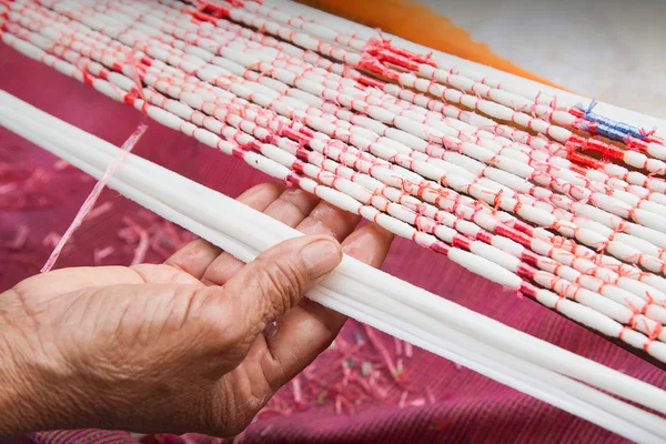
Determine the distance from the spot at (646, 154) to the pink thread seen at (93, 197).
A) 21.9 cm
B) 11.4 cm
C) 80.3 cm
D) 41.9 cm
A)
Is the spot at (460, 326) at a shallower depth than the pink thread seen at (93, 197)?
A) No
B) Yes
B)
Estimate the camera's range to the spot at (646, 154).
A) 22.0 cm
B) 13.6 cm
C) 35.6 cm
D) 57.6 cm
C)
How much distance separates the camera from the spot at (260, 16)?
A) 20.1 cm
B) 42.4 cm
B)
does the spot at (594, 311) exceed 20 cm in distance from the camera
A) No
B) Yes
B)
